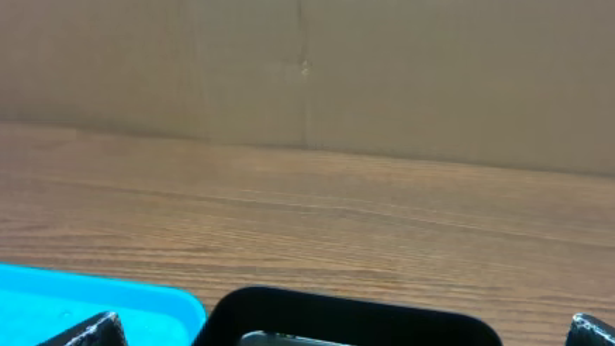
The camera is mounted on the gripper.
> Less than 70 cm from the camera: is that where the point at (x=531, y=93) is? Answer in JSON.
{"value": true}
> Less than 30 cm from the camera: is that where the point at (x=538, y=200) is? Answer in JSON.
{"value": false}
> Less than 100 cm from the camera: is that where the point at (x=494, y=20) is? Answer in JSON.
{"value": true}
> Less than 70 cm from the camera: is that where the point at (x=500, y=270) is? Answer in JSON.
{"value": true}
